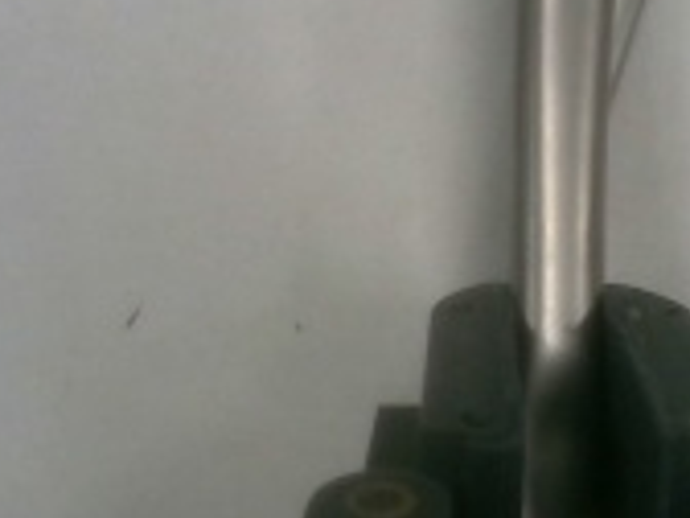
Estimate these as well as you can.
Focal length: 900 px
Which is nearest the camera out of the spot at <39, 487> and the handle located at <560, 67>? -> the handle located at <560, 67>
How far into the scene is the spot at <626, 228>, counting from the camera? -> about 4.8 inches
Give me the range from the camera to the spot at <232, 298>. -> about 5.1 inches
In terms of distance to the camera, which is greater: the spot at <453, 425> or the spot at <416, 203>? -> the spot at <416, 203>
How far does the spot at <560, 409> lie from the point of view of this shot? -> about 3.4 inches
